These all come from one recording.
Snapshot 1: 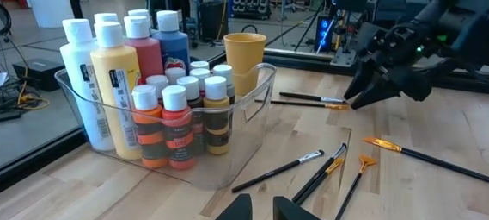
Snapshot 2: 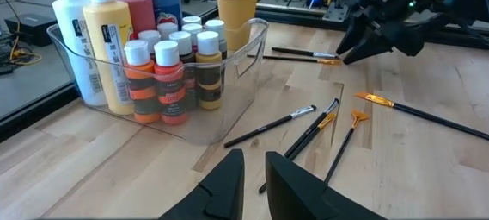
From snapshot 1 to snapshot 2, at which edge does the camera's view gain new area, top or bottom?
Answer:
Bottom.
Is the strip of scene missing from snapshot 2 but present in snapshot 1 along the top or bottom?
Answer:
Top.
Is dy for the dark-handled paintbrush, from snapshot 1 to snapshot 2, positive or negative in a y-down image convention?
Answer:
Negative.
